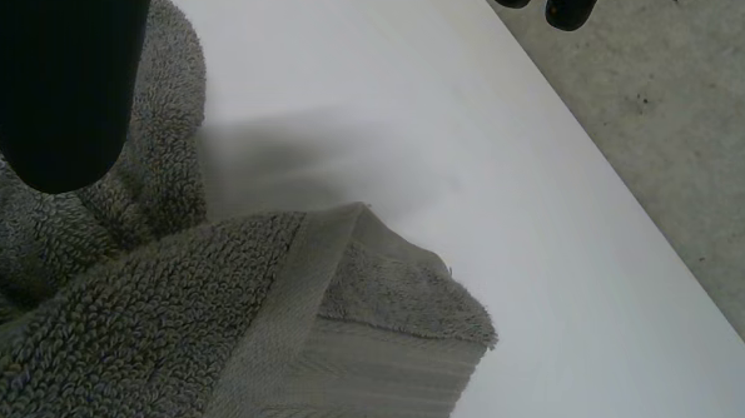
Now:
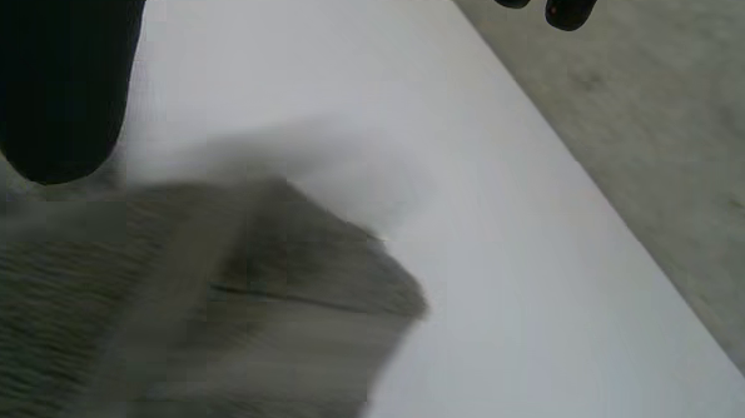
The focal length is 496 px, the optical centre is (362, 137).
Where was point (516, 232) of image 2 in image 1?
[566, 256]
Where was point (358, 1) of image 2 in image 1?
[411, 19]
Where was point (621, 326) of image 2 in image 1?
[672, 356]
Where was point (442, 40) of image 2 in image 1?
[491, 59]
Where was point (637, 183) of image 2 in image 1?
[687, 208]
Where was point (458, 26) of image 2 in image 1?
[506, 44]
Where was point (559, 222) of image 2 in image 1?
[607, 246]
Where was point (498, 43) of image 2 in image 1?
[545, 61]
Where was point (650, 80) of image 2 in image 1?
[704, 104]
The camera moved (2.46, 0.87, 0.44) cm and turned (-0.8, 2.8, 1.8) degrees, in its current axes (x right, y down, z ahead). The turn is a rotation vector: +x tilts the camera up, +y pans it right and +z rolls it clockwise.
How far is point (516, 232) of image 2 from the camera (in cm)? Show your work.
Match in image 1: (566, 256)
Lens distortion: small
With the camera's turn undone = (566, 256) rotated by (0.8, -2.8, -1.8) degrees = (541, 241)
Parallax in x = 541 - 516 = 25 px
Pixels from centre = 541 - 362 = 179 px
Depth = (focal length × move right - pixels from centre × move ahead) / parallax = (496 × 2.46 - 179 × 0.44) / 25 = (1220.16 - 78.76) / 25 = 1141.4 / 25 = 45.7 cm
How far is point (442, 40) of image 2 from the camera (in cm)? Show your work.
Match in image 1: (491, 59)
Lens distortion: small
With the camera's turn undone = (491, 59) rotated by (0.8, -2.8, -1.8) degrees = (463, 49)
Parallax in x = 463 - 442 = 21 px
Pixels from centre = 463 - 362 = 101 px
Depth = (focal length × move right - pixels from centre × move ahead) / parallax = (496 × 2.46 - 101 × 0.44) / 21 = (1220.16 - 44.44) / 21 = 1175.72 / 21 = 56.0 cm
